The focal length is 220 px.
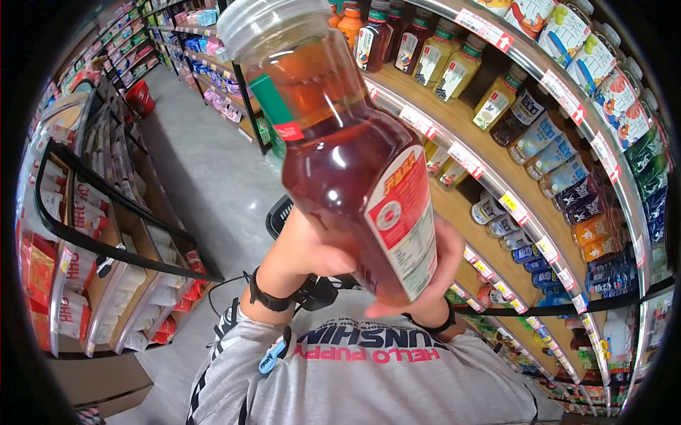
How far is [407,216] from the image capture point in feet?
0.311

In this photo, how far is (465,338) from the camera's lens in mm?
275

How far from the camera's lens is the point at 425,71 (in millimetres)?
415

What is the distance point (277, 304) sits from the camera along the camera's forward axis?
0.232 meters

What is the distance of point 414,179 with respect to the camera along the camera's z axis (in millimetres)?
89

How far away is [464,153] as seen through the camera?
42.3 cm

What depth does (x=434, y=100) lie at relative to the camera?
17.76 inches

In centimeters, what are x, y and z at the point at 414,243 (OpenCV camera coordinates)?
(3.4, 1.1, 11.0)

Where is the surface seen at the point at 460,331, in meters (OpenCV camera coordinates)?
(0.185, 0.184, 0.299)

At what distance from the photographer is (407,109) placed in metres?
0.441

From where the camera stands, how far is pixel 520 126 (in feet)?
1.152
